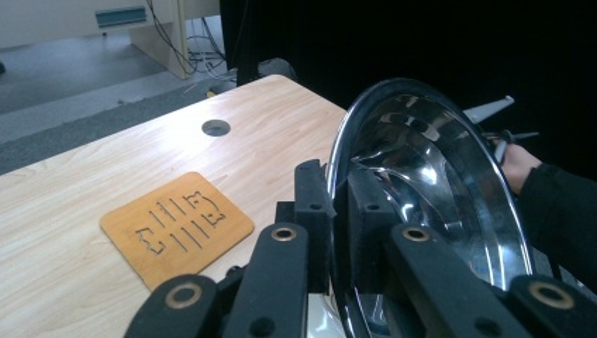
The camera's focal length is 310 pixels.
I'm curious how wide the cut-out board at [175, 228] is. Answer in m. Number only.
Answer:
0.138
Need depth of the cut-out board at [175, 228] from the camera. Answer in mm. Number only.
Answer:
379
